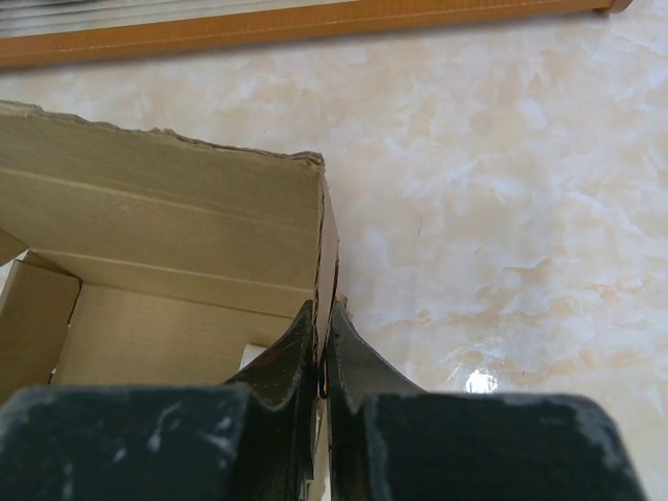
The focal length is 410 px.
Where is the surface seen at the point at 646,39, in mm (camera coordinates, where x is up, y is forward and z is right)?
(145, 274, 211)

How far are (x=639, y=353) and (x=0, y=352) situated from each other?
34.7 centimetres

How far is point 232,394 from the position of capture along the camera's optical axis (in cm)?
3.4

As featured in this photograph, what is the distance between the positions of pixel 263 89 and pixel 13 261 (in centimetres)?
18.9

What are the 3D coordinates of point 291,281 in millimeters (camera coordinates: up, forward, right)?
(-13, 191, -20)

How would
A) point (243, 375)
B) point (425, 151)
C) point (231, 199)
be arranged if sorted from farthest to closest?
point (425, 151) → point (231, 199) → point (243, 375)

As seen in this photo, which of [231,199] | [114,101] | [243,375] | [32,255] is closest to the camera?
[243,375]

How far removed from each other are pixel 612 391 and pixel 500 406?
0.247 m

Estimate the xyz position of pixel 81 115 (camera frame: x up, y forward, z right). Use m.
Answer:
(0.105, 0.307, -0.191)

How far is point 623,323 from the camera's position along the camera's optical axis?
233mm

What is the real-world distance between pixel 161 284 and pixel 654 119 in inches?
12.80

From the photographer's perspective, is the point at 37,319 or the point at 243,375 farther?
the point at 37,319

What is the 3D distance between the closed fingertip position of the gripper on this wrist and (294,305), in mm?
78

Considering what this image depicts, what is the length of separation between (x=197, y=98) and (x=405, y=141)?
0.510 ft

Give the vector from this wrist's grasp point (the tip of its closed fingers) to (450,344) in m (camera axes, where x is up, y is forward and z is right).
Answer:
(-0.033, 0.092, 0.072)

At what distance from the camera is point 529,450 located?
3.2 cm

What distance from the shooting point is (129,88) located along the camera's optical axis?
0.308 metres

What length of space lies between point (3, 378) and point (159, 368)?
77mm

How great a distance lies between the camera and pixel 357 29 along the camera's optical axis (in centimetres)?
27.7

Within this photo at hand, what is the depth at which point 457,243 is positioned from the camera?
0.254 meters

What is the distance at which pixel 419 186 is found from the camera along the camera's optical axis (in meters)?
0.266

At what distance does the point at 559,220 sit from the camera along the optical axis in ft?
0.823

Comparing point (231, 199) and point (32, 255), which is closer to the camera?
point (231, 199)

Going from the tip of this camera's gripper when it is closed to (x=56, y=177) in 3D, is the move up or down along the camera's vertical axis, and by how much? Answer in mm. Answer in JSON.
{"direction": "up", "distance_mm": 46}

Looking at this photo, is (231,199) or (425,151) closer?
(231,199)

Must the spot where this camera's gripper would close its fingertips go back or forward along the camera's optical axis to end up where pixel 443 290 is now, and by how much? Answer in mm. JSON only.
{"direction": "forward", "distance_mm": 99}

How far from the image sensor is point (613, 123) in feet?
0.860
